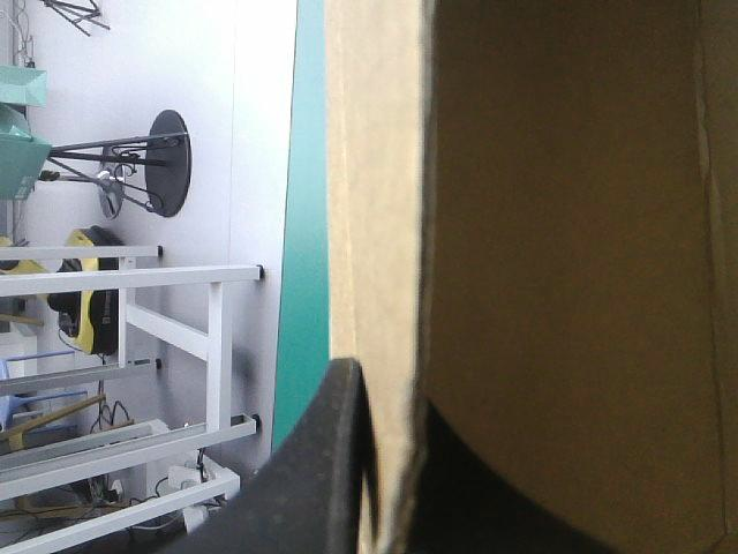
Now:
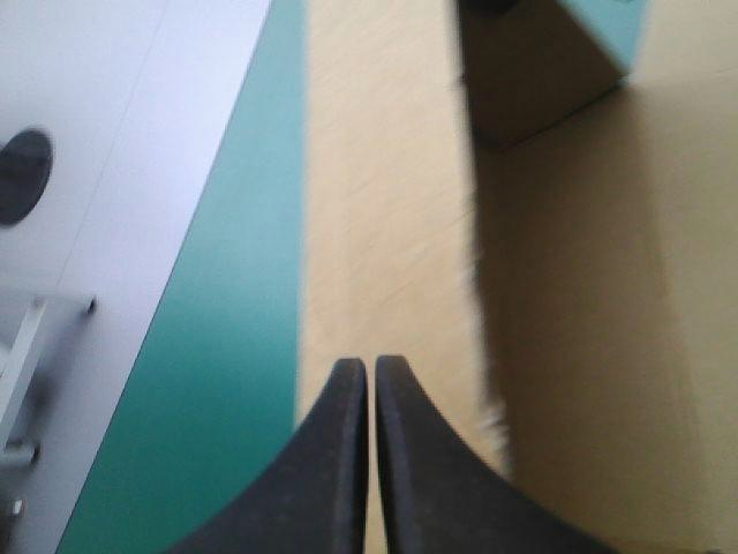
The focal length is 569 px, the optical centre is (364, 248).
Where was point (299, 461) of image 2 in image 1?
on the gripper
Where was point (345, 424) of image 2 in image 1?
on the gripper
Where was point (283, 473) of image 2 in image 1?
on the gripper
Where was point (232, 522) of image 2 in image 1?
on the gripper
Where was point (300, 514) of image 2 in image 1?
on the gripper
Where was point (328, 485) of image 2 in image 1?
on the gripper
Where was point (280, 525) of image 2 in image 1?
on the gripper
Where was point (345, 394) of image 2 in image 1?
on the gripper
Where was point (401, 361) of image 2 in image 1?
on the gripper
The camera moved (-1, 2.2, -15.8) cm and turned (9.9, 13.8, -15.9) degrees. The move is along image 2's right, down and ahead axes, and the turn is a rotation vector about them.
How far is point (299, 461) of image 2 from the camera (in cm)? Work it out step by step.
Match in image 1: it moves with the camera, so can't triangulate
Depth ≈ 7.9 cm
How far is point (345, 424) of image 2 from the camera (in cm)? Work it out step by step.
Match in image 1: it moves with the camera, so can't triangulate
Depth ≈ 8.8 cm
